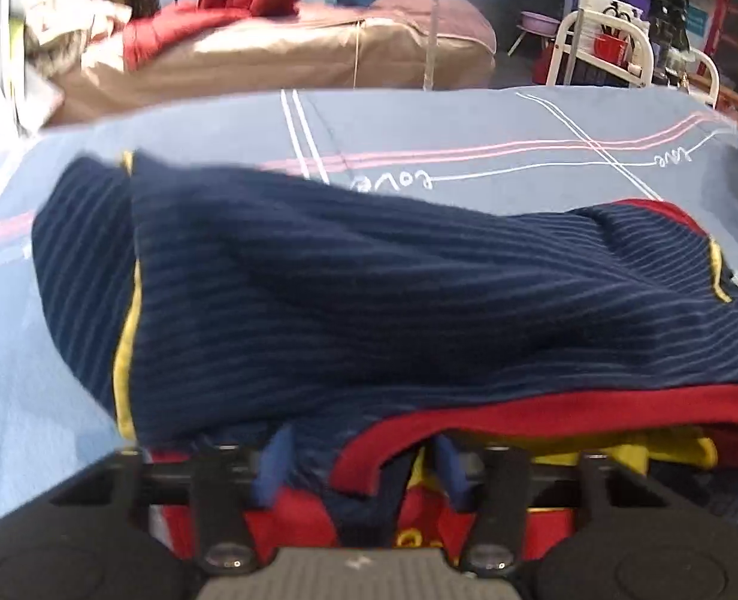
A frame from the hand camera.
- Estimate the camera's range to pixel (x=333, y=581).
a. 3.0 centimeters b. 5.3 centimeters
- b. 5.3 centimeters
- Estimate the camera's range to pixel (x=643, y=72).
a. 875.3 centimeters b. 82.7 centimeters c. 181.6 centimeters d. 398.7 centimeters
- b. 82.7 centimeters
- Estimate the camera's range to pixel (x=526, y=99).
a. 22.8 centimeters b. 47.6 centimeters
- b. 47.6 centimeters
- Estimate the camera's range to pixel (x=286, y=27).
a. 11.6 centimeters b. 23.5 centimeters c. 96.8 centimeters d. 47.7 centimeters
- c. 96.8 centimeters
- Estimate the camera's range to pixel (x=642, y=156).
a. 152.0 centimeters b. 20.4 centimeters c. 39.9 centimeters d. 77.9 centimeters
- c. 39.9 centimeters
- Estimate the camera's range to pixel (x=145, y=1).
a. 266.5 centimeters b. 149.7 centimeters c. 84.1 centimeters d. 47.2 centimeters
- b. 149.7 centimeters
